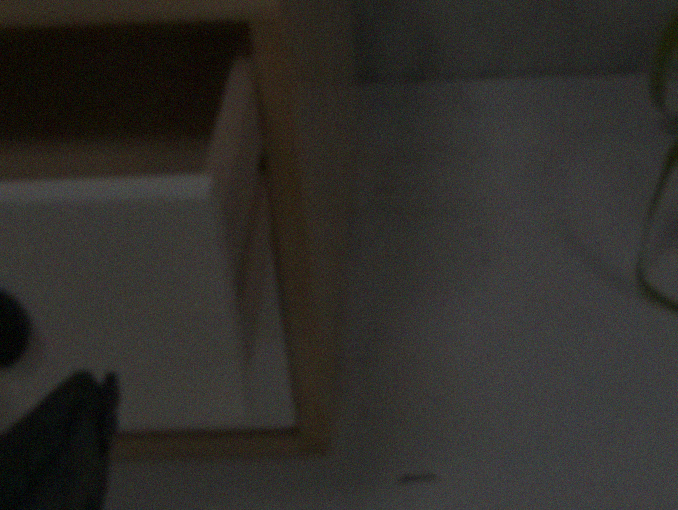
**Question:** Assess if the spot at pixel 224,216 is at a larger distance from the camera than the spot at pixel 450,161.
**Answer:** no

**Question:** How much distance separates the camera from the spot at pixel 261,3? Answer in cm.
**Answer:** 32.4 centimeters

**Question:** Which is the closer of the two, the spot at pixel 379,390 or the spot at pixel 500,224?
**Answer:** the spot at pixel 379,390

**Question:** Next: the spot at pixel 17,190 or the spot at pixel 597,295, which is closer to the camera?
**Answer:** the spot at pixel 17,190

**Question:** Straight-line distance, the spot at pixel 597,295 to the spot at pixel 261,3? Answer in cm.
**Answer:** 27.5 centimeters

